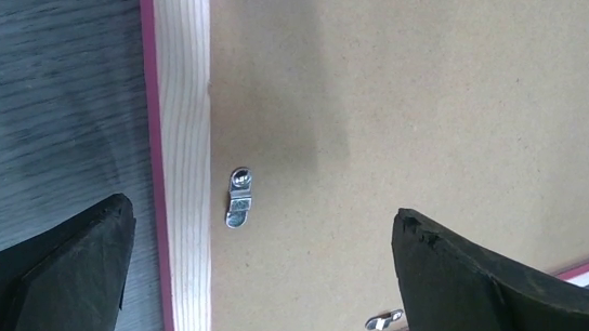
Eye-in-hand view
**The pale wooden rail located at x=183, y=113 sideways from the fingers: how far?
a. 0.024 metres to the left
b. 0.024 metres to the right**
a

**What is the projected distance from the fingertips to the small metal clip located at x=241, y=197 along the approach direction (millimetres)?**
17 millimetres

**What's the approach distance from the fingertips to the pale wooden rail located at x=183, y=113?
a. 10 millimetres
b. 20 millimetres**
b

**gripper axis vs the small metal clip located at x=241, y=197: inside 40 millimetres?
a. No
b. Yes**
b

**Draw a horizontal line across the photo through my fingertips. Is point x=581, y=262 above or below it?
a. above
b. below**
b

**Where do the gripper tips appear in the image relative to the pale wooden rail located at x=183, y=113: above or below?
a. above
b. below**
b

